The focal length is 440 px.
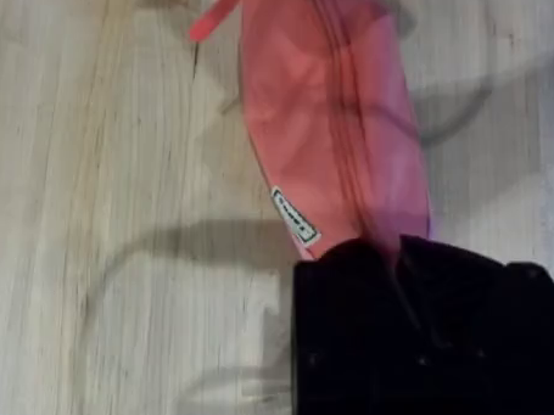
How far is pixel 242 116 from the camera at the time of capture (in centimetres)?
29.3

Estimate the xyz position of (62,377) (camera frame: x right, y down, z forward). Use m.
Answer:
(-0.131, 0.105, 0.274)

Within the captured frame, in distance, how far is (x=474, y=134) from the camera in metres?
0.29

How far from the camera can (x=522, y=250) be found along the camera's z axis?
27.4 cm

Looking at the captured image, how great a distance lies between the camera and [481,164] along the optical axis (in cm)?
28.3

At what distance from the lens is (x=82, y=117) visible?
29.7 centimetres

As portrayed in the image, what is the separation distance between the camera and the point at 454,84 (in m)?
0.29

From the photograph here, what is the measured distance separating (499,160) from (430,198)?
52 millimetres

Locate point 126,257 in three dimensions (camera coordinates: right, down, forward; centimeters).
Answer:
(-9.6, 3.2, 28.3)

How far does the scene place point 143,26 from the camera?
0.30 metres

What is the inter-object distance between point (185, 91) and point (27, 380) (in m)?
0.21

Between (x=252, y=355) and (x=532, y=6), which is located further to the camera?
(x=532, y=6)

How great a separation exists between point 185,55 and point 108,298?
0.547ft

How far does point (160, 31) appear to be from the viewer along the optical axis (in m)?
0.30

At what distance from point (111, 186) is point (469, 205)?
230 mm

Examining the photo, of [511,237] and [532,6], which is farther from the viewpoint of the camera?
[532,6]

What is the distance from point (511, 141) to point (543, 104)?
0.110 ft

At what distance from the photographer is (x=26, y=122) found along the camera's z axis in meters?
0.30

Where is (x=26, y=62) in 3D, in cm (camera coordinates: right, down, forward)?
(-17.0, -9.8, 30.3)

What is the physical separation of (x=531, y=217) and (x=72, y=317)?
0.29 meters

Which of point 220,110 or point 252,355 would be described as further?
point 220,110
